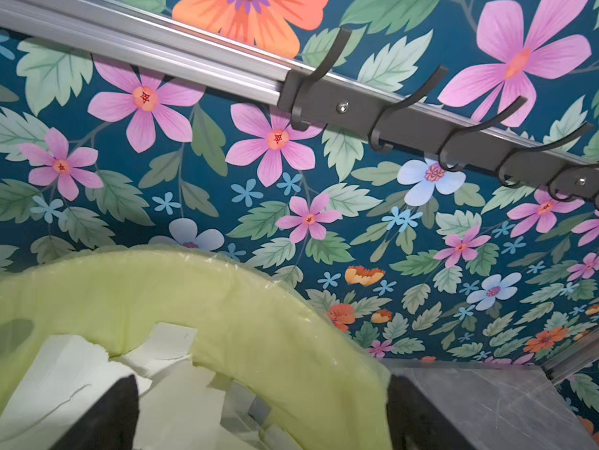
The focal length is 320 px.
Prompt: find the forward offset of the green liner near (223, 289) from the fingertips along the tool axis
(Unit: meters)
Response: 0.116 meters in the pointing direction.

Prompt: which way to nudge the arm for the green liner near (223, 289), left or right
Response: My answer: left.

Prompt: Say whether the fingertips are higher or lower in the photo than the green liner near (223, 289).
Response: In the photo, the fingertips appear lower than the green liner near (223, 289).

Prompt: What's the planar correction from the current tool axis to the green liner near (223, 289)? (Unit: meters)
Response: The gripper should go 0.032 meters to the left and 0.060 meters down.

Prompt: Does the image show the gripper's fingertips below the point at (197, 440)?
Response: No.

